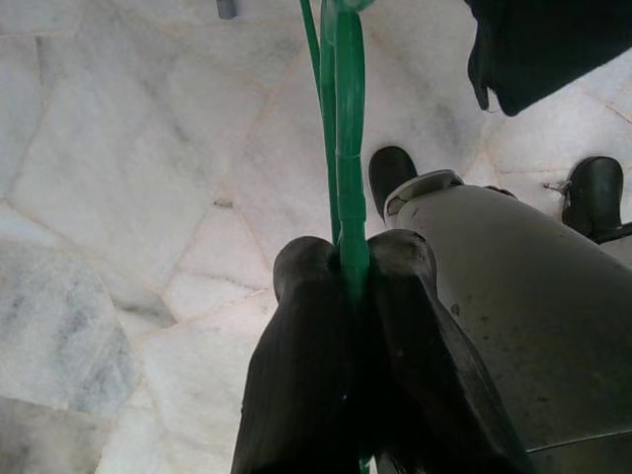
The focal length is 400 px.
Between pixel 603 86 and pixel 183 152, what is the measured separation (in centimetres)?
61.6

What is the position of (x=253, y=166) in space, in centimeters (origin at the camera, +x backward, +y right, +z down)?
(-61.4, -9.8, -11.3)

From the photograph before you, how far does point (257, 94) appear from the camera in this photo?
58.9 centimetres

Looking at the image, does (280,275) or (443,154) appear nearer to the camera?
(280,275)

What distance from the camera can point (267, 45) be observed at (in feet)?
1.877

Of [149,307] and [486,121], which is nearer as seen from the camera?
[486,121]

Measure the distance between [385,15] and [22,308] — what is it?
0.798m

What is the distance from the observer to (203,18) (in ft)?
1.882

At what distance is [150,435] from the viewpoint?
2.490 ft

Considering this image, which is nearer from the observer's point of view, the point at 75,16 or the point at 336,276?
the point at 336,276

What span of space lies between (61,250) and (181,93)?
352 millimetres

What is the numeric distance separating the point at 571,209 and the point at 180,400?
0.727m

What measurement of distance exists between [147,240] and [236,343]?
0.756 feet

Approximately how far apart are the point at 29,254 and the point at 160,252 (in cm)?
25.2

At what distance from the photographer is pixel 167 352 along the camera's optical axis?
70.9 cm

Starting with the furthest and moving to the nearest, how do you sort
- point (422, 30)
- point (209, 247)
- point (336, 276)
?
point (209, 247)
point (422, 30)
point (336, 276)

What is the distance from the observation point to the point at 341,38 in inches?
2.71

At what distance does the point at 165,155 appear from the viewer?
0.628m

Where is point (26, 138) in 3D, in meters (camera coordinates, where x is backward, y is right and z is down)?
(-0.654, -0.485, -0.169)

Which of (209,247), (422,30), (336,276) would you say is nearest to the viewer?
(336,276)

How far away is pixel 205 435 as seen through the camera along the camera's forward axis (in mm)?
745

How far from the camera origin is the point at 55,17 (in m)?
0.602

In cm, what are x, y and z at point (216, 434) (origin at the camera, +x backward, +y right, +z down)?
(-73.9, -18.8, 36.4)
